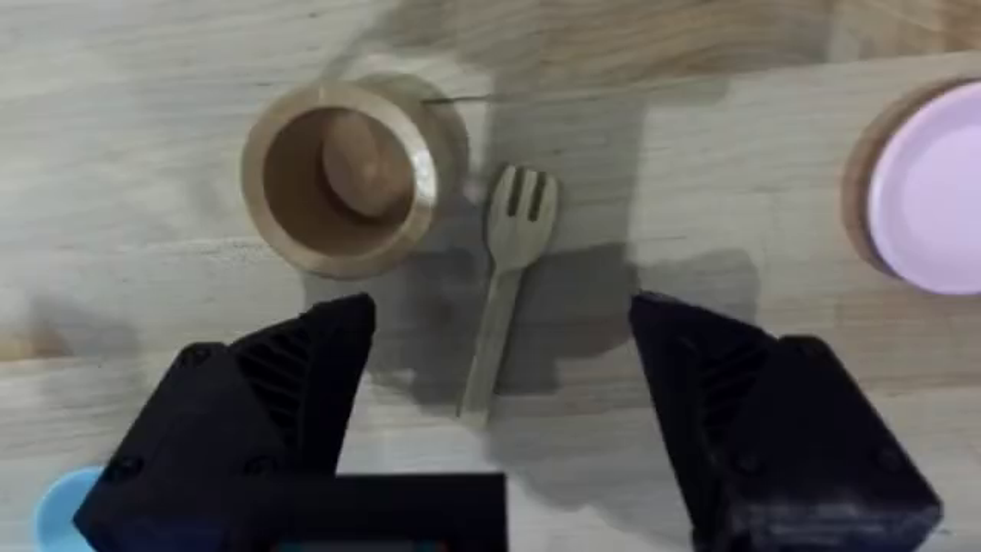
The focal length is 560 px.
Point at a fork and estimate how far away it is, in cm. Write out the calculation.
Pixel: (503, 284)
Endpoints: (459, 416), (534, 170)
Span in the image = √((534 − 459)² + (416 − 170)²) = 257 px
Physical span ≈ 11.1 cm
Depth = focal length × physical span ÷ span in the image = 560 × 11.1 ÷ 257 = 24.2 cm
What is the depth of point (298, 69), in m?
0.211
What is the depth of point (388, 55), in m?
0.209
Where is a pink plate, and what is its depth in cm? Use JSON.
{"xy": [928, 207], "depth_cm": 21.6}
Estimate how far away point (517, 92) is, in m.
0.212
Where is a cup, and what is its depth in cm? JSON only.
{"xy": [341, 174], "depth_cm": 21.0}
